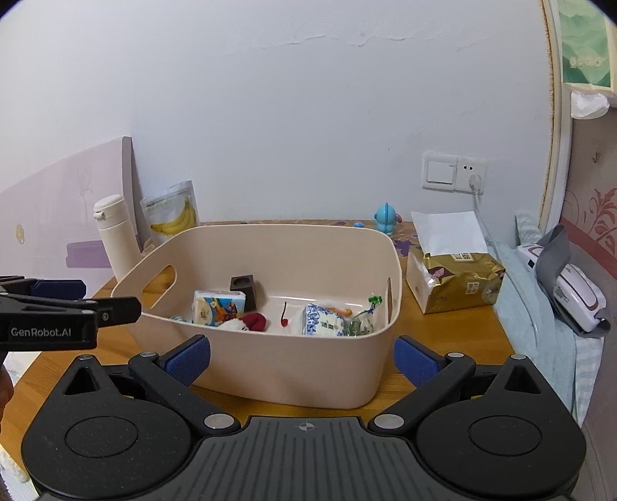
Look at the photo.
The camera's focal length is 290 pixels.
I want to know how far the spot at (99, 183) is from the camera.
about 665 mm

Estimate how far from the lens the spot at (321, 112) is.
about 592 mm

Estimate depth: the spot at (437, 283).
about 358 mm

